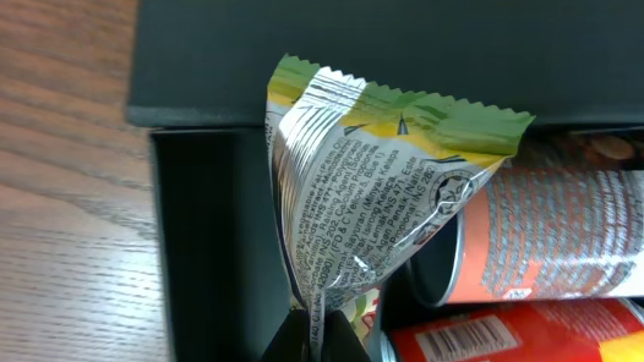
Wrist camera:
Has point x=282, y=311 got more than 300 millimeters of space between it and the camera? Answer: No
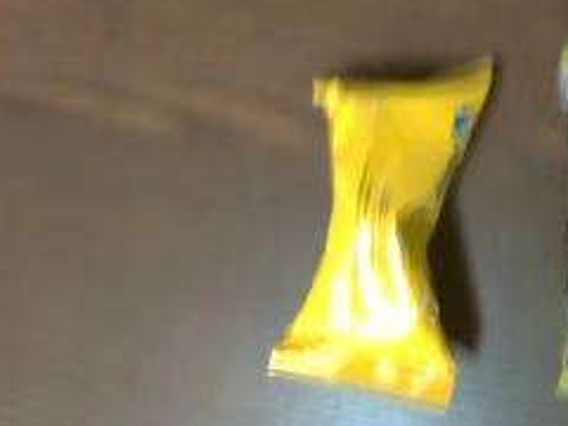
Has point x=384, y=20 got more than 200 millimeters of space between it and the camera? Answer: Yes
